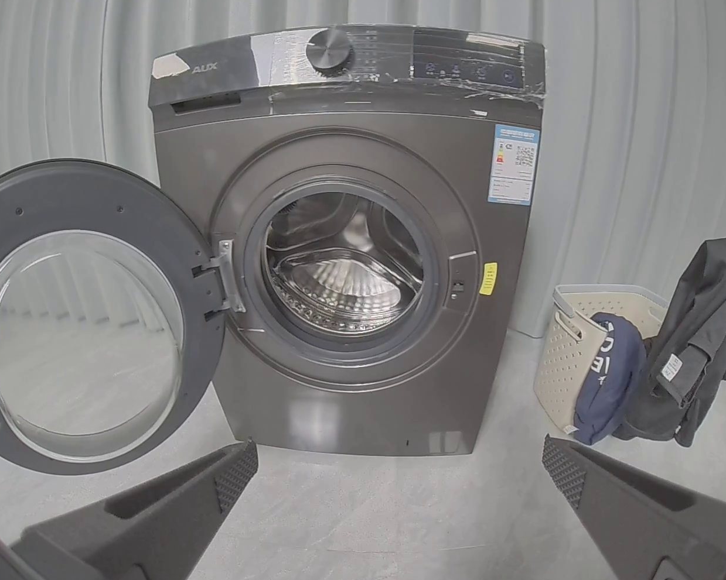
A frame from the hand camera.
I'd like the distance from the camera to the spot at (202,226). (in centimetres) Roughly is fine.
48
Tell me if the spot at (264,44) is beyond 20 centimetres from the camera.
yes
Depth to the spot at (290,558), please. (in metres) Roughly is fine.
0.47
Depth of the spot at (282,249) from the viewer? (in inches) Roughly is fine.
31
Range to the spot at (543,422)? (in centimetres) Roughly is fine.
74
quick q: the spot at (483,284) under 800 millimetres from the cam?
yes
